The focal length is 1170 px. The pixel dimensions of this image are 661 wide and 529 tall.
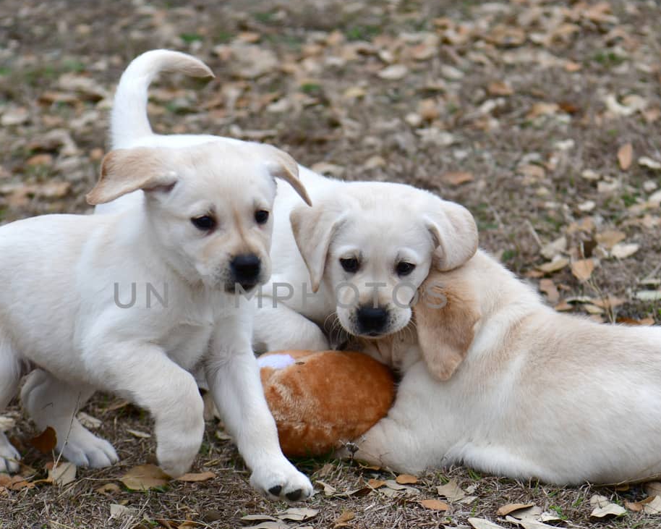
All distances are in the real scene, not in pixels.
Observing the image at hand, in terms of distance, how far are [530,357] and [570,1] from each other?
5299mm

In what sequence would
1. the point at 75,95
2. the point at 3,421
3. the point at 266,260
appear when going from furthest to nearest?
the point at 75,95 → the point at 3,421 → the point at 266,260

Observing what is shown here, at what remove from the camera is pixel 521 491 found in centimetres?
372

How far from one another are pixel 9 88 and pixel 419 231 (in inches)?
176

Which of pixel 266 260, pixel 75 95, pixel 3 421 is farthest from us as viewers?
pixel 75 95

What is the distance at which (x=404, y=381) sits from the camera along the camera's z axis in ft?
13.5

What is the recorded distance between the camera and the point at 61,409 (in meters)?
4.20

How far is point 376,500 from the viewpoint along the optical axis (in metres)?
3.69

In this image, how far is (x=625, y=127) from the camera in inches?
260

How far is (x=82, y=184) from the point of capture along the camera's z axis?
6.41 meters

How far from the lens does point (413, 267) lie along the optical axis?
162 inches

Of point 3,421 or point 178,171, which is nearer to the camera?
point 178,171

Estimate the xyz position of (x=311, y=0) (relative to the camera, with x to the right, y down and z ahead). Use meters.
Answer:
(-0.15, -2.00, 8.92)

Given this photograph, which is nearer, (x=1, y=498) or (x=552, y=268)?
(x=1, y=498)

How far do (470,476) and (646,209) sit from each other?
2.38 m

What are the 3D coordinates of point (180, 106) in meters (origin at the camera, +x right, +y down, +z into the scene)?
(-0.94, -1.00, 7.36)

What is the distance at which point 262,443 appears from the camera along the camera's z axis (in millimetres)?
3718

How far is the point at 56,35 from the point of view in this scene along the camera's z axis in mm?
8584

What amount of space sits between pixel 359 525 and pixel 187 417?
0.62 meters

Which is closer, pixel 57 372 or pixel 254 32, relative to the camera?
pixel 57 372

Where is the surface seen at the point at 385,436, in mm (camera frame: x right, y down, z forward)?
(184, 581, 3955)

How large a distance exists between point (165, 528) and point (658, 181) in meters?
3.54

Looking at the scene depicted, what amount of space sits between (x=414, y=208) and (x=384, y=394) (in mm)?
659
